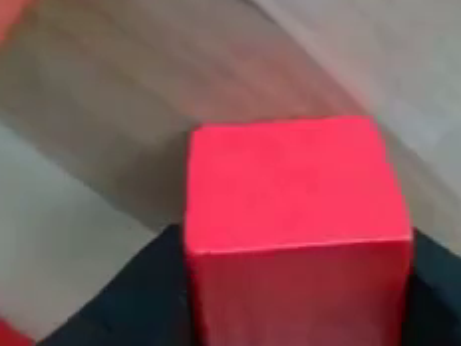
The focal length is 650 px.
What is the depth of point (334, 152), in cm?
9.8
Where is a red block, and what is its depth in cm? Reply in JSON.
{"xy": [297, 221], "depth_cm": 8.6}
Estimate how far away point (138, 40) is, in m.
0.102
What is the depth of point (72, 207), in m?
0.120
